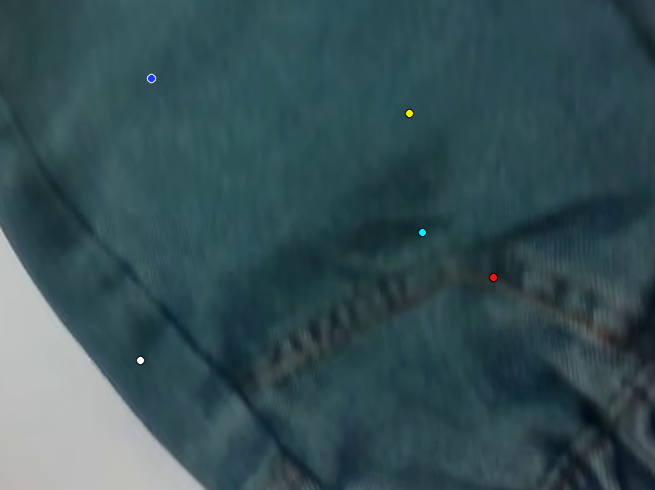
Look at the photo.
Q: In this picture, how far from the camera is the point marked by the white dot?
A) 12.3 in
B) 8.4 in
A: A
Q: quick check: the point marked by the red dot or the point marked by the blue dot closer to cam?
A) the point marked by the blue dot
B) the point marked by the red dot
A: B
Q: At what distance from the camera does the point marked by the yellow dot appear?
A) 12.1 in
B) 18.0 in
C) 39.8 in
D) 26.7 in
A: A
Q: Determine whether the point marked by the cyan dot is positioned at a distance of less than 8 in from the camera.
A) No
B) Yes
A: A
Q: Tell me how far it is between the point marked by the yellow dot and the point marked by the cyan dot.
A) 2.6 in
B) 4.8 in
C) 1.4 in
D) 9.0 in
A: C
